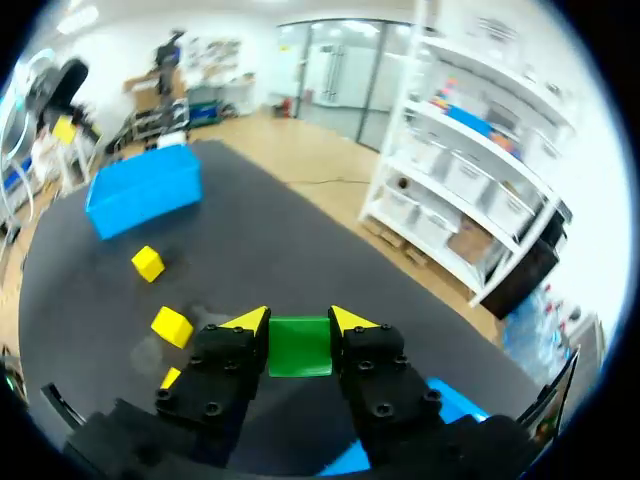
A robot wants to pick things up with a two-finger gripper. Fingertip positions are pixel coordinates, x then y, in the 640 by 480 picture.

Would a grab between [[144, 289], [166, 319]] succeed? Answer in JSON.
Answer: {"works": false, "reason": "misses"}

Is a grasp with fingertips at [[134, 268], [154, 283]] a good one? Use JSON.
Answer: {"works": true}

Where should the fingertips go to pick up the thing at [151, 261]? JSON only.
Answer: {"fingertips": [[128, 280], [174, 255]]}

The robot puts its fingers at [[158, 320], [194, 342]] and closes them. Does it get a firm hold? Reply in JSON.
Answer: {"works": true}

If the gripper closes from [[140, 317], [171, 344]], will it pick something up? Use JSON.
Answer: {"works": false, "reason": "finger_hits_object"}

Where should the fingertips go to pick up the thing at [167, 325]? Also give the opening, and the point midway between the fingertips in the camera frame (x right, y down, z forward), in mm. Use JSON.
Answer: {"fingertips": [[167, 304], [183, 361]], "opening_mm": 75, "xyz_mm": [-147, 108, 182]}

